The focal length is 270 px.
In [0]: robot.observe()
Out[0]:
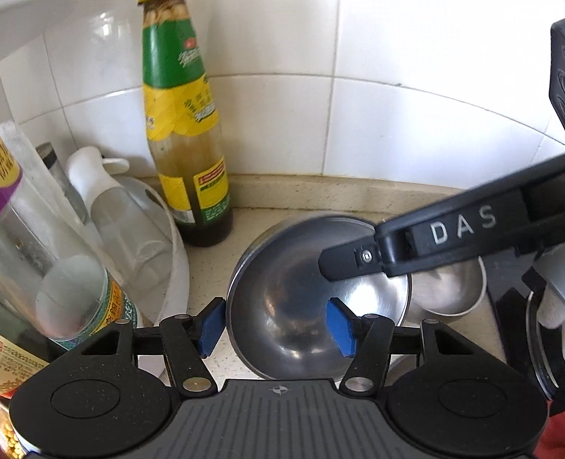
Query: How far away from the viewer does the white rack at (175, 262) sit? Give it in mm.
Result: about 213 mm
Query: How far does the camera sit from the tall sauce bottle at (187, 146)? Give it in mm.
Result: about 205 mm
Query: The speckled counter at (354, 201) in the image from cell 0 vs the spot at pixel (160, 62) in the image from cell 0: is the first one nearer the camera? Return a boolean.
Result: false
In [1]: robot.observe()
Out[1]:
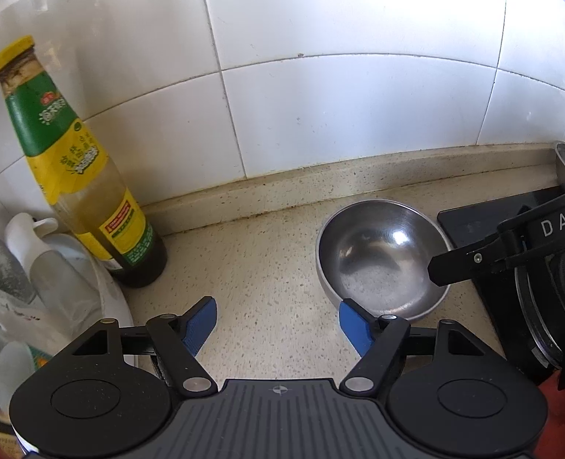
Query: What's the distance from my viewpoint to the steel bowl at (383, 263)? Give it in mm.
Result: about 226 mm
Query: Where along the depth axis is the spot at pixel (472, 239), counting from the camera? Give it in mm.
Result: about 256 mm
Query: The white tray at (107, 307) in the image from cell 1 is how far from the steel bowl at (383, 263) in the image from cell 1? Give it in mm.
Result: about 240 mm
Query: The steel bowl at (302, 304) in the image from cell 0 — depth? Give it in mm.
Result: about 157 mm
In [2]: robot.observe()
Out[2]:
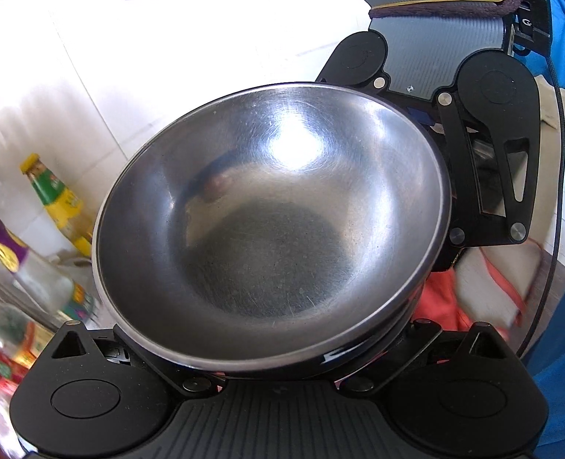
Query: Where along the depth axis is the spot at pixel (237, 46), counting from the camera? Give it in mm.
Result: about 398 mm
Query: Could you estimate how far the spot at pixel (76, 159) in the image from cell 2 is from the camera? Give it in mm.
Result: about 337 mm
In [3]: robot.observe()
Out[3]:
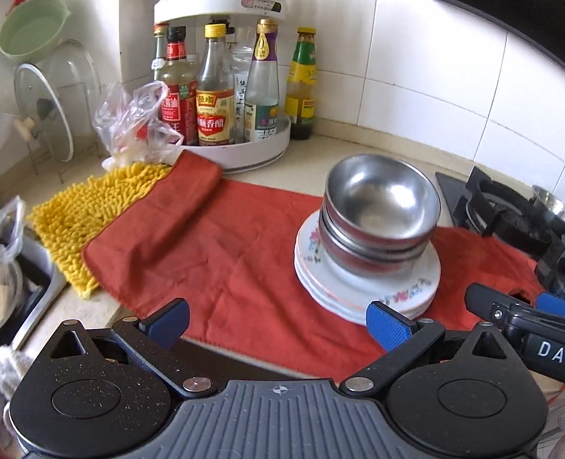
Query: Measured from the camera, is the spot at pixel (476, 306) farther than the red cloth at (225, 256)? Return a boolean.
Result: false
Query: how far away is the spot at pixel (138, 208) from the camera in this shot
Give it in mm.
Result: about 359 mm
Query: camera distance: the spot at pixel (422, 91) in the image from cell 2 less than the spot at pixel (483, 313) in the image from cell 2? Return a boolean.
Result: true
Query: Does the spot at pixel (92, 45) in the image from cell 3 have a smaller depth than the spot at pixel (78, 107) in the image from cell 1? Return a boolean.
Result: false
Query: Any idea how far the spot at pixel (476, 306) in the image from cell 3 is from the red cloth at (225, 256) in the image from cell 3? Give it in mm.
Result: about 260 mm
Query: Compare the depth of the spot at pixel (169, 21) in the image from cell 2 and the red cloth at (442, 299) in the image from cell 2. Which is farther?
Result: the spot at pixel (169, 21) in the image from cell 2
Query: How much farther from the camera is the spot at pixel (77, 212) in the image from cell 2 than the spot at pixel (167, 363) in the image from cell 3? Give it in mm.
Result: 257 mm
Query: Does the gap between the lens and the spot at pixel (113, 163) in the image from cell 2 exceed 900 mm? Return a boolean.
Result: false
